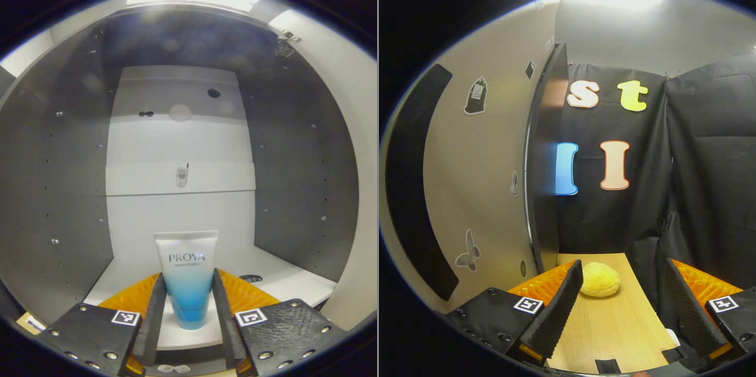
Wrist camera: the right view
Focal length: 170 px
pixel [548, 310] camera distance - 6.8 cm
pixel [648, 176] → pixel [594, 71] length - 84.2 cm
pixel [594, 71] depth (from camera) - 82.1 cm
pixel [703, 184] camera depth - 53.6 cm
